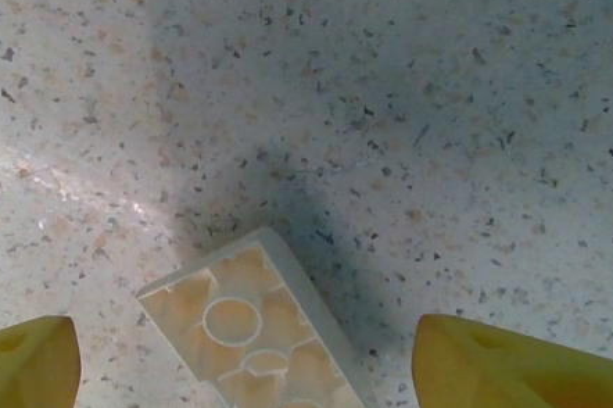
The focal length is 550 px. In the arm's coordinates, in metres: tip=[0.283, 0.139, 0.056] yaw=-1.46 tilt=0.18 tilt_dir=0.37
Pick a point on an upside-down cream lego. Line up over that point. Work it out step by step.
Upside-down cream lego: pixel (262, 365)
Spot straight below the gripper: (249, 269)
Offset right in the picture ≈ 0.003 m
Offset up in the picture ≈ -0.027 m
Picture right, in the arm's axes = (cos(yaw), sin(yaw)) = (cos(-1.46), sin(-1.46)) = (0.111, -0.994)
Picture up, in the arm's axes = (-sin(yaw), cos(yaw)) = (0.994, 0.111)
Move = offset right × picture right + offset up × picture up = 0.003 × (0.111, -0.994) + (-0.027) × (0.994, 0.111) = (-0.027, -0.006) m
Goal = tip + move = (0.283, 0.139) + (-0.027, -0.006) = (0.256, 0.133) m
Length of the move = √((-0.027)² + (-0.006)²) = 0.028 m
Lined up to begin with (within 0.02 m)? 0.028 ≥ 0.02, so no
